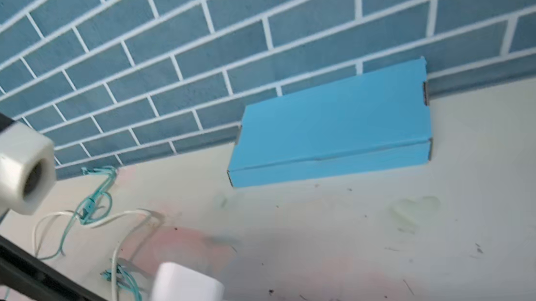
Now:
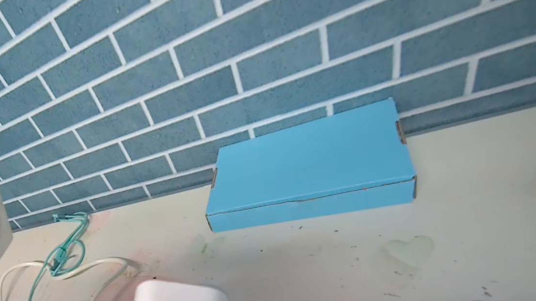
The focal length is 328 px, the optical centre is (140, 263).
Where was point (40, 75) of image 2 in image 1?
[75, 27]
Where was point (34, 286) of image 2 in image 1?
[65, 233]
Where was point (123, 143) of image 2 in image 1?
[152, 98]
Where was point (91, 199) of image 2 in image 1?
[119, 153]
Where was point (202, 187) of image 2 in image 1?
[226, 144]
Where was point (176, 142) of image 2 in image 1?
[204, 98]
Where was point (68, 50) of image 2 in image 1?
[102, 2]
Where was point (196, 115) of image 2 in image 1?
[224, 71]
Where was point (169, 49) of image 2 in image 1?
[202, 2]
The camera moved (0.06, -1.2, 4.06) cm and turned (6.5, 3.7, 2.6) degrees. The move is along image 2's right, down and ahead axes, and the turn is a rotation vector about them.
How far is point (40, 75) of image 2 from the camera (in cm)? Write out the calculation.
Same point in image 1: (75, 27)
Lens distortion: small, but non-square pixels can throw off triangulation
Estimated depth ≈ 45.8 cm
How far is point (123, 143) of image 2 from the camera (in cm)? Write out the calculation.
Same point in image 1: (152, 98)
Lens distortion: small, but non-square pixels can throw off triangulation
Estimated depth ≈ 50.7 cm
